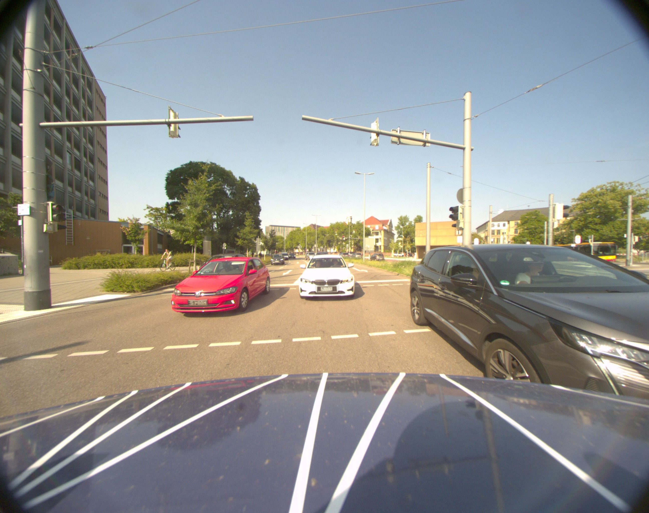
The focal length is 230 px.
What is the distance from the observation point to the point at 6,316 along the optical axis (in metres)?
6.37

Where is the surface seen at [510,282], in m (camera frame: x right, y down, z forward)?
(2.95, 0.37, 3.62)

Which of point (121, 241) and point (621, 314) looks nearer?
point (621, 314)

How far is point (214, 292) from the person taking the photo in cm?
557

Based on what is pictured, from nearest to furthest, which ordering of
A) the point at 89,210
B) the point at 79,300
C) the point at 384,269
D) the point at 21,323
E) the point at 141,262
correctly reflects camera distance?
1. the point at 21,323
2. the point at 79,300
3. the point at 384,269
4. the point at 141,262
5. the point at 89,210

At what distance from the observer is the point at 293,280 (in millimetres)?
14012

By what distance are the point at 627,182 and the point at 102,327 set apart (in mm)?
104077

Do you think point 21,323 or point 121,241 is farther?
point 121,241

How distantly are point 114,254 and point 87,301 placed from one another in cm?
2441

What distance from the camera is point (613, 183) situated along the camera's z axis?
203 feet

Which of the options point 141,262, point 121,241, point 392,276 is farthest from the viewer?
point 121,241

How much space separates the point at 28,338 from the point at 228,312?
13.6 feet

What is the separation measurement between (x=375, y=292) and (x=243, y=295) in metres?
5.33

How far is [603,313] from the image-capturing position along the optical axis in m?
2.10

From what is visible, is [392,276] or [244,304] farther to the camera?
[392,276]

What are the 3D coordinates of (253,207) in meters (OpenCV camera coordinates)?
(-14.09, -10.02, 44.11)

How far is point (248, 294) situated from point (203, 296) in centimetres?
113

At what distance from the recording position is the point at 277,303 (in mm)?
7577

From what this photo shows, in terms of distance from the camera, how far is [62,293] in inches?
373

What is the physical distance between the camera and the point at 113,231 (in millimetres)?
26523

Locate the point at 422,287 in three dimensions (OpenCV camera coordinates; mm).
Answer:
(1742, 505, 4096)

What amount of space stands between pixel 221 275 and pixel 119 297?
5.08m

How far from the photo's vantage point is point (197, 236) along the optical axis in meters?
15.2
